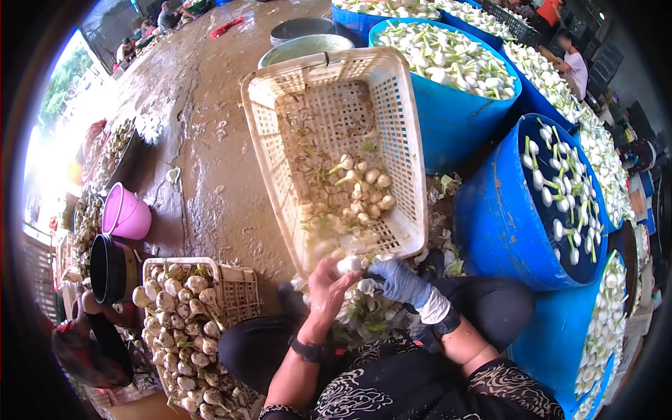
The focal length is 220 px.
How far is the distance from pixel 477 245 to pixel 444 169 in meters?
0.372

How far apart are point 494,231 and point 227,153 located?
1.093 m

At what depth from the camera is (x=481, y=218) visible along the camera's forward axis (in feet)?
1.834

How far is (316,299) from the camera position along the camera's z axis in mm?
328

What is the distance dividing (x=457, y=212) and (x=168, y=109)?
70.16 inches

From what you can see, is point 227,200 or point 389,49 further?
point 227,200

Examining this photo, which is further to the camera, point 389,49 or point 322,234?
point 322,234

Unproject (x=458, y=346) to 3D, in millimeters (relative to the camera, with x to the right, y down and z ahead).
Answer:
(191, 235, 287)

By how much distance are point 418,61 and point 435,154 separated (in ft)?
1.232

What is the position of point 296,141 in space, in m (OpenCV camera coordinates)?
(-0.172, -0.228, 0.637)

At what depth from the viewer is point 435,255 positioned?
0.694 meters

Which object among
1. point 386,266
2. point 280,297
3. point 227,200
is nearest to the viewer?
point 386,266

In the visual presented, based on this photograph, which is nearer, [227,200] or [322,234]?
[322,234]

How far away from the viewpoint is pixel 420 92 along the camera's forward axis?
470mm

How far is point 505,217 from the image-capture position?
17.54 inches

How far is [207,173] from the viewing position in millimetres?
816

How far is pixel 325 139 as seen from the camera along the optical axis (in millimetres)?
659

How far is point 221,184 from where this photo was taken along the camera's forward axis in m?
0.800

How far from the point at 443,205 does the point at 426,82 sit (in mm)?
499

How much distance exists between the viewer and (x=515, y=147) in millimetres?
392

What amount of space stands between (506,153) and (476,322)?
42.1cm

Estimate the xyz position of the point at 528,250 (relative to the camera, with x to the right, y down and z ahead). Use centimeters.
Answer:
(43.6, 9.2, 38.4)

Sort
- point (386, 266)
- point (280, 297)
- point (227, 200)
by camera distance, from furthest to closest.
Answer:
1. point (227, 200)
2. point (280, 297)
3. point (386, 266)
